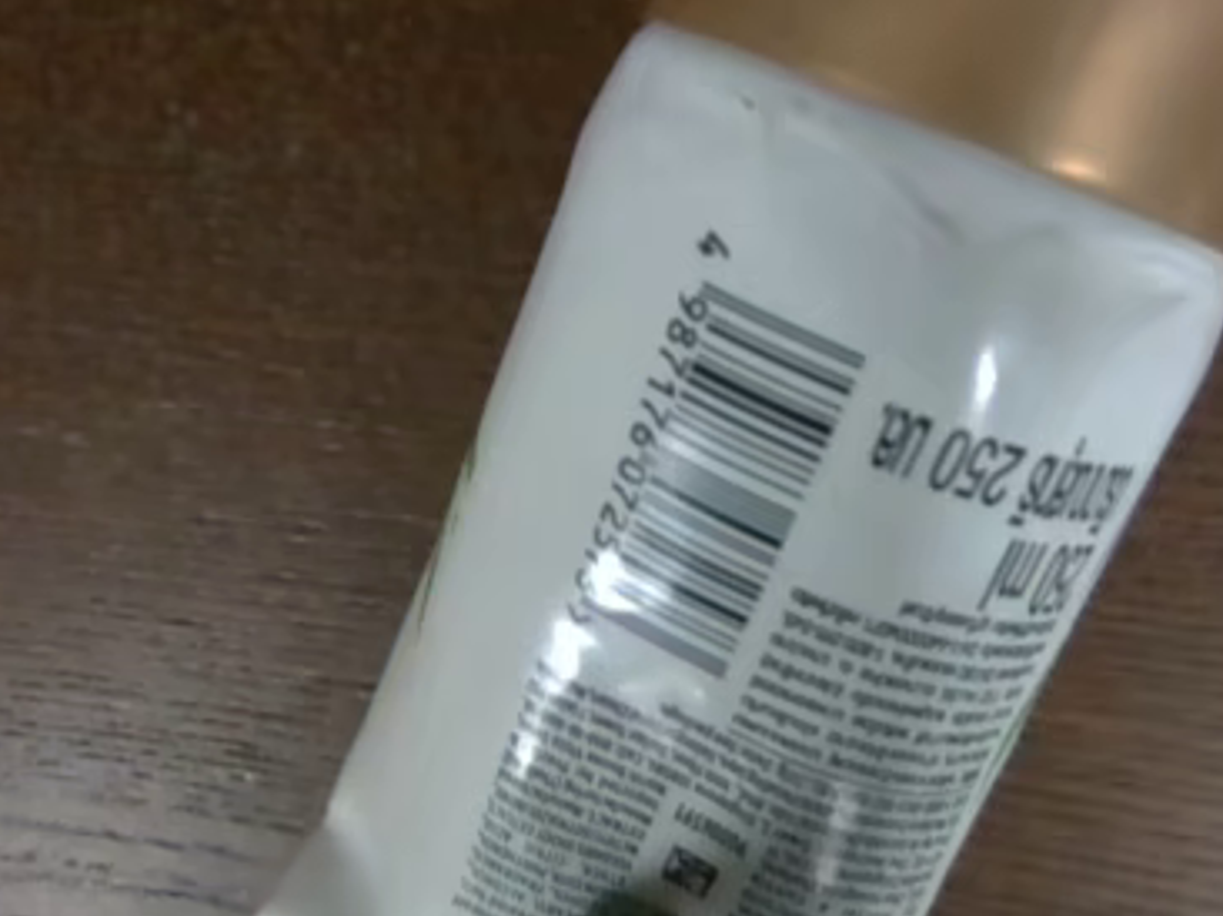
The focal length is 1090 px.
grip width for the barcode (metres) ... 0.01
